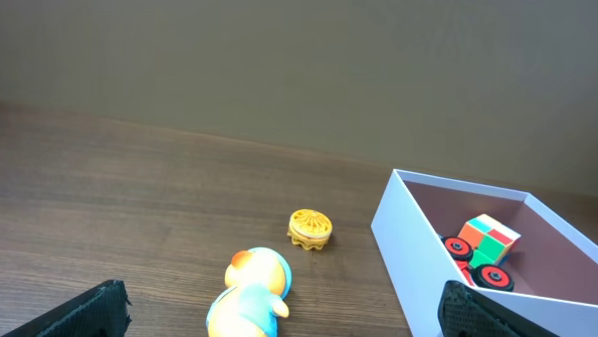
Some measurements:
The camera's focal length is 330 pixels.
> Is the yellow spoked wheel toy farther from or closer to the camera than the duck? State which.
Farther.
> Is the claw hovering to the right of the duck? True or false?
True.
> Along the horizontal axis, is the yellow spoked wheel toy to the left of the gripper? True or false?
False.
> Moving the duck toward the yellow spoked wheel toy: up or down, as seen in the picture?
Up.
